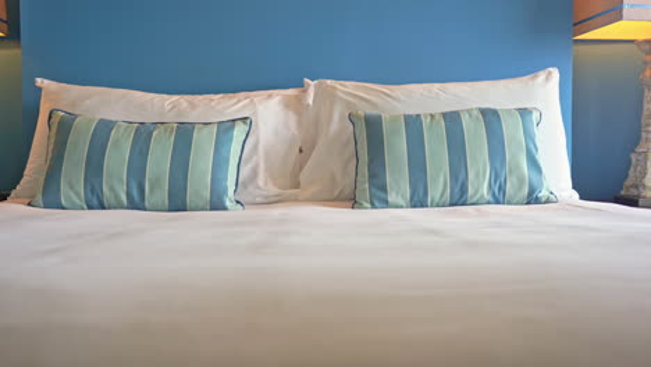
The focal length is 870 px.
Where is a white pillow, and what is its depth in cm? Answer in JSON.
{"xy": [150, 107], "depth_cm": 234.8}
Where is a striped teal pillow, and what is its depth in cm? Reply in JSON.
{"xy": [142, 166], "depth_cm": 207.8}
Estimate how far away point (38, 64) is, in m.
2.647
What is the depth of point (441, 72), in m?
2.683
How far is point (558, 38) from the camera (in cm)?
268.8
